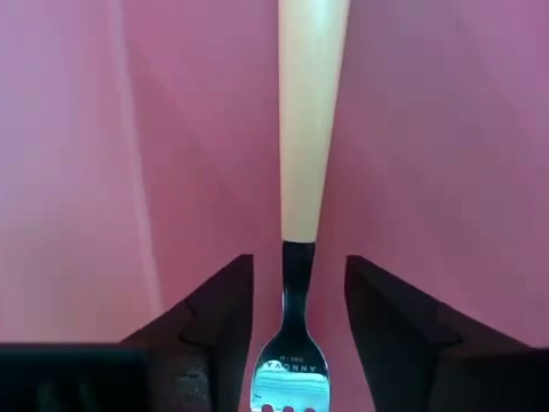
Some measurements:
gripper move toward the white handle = Right by 0 cm; up by 7 cm; forward by 0 cm
